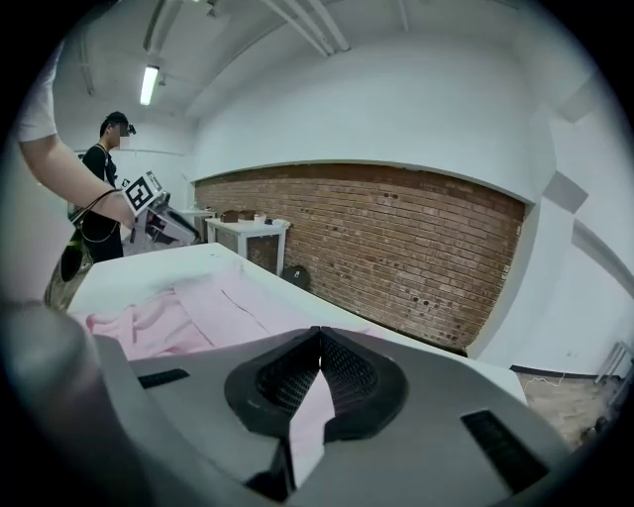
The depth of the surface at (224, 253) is 57.5 centimeters.
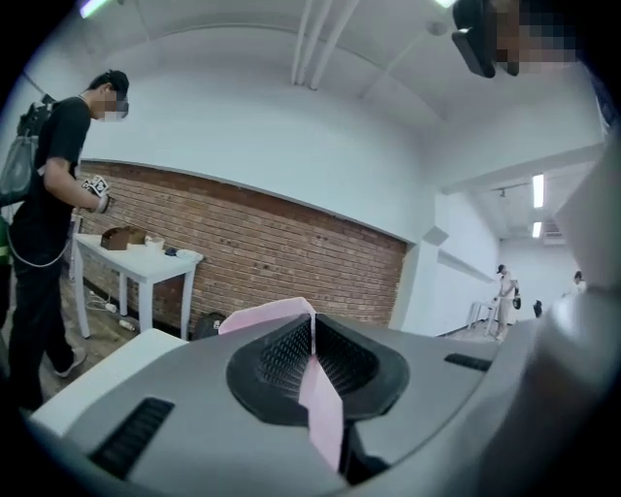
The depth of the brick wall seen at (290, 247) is 123.7 centimeters.
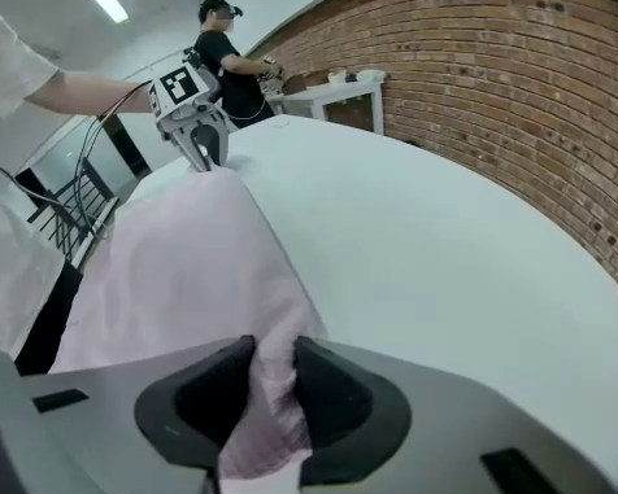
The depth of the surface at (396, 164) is 25.2 centimeters.
